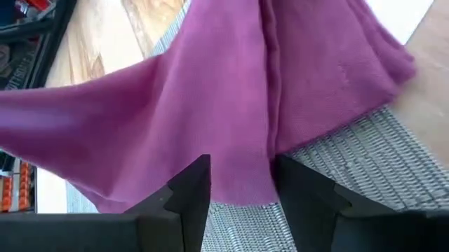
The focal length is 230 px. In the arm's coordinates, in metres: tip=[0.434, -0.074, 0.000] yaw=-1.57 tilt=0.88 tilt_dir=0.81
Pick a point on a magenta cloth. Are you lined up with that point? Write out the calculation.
Magenta cloth: pixel (275, 69)
Spot straight below the gripper: (246, 165)
Error right in the picture ≈ 0.017 m
Error up in the picture ≈ 0.045 m
Picture right, in the arm's axes = (cos(yaw), sin(yaw)) = (cos(-1.57), sin(-1.57)) = (0.001, -1.000)
Picture up, in the arm's axes = (-sin(yaw), cos(yaw)) = (1.000, 0.001)
Move = error right × picture right + error up × picture up = 0.017 × (0.001, -1.000) + 0.045 × (1.000, 0.001) = (0.045, -0.017) m
Goal = tip + move = (0.434, -0.074) + (0.045, -0.017) = (0.479, -0.091) m
Length of the move = √(0.045² + (-0.017)²) = 0.048 m
Lined up (within 0.02 m)? 0.048 ≥ 0.02, so no
